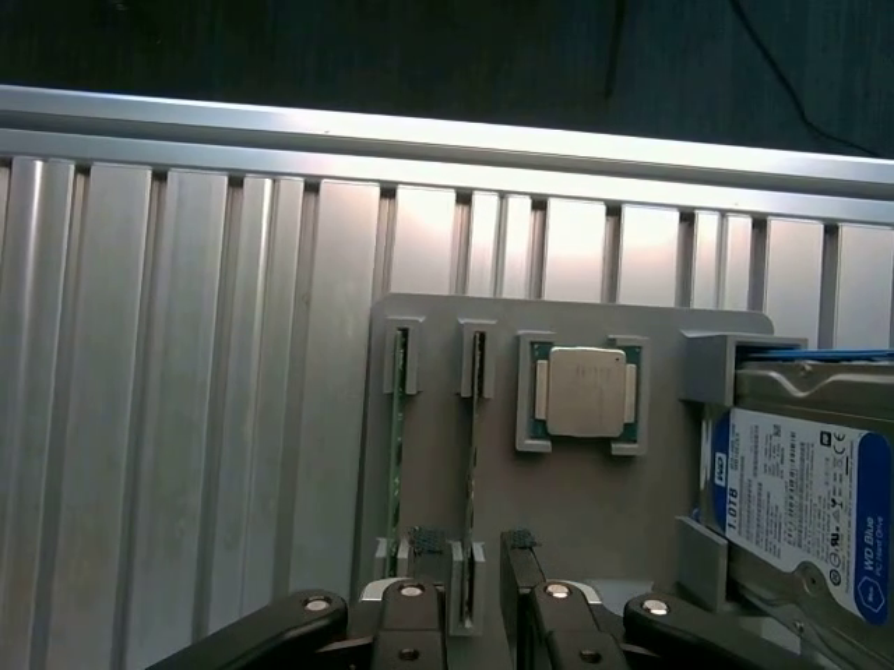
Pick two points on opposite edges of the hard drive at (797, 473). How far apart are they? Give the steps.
True size ≈ 10.0 cm
Edge pixels: (797, 360), (797, 633)
Apparent size = 633 - 360 = 273 px
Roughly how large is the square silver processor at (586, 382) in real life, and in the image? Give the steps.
True size ≈ 4.2 cm
Edge pixels: (584, 435), (588, 347)
Apparent size = √((588 - 584)² + (435 - 347)²) = 88 px
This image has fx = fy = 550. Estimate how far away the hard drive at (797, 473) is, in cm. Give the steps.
Distance from the camera = focal length × true size / apparent size = 550 × 10.0 / 273 = 20.1 cm
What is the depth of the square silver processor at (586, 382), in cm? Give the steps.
Distance from the camera = focal length × true size / apparent size = 550 × 4.2 / 88 = 26.2 cm
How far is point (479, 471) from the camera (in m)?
0.276
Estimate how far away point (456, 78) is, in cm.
114.9
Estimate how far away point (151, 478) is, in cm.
27.9
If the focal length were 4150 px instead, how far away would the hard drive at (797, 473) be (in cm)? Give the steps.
Distance from the camera = focal length × true size / apparent size = 4150 × 10.0 / 273 = 152.0 cm
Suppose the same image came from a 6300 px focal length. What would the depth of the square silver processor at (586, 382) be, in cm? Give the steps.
Distance from the camera = focal length × true size / apparent size = 6300 × 4.2 / 88 = 300.7 cm
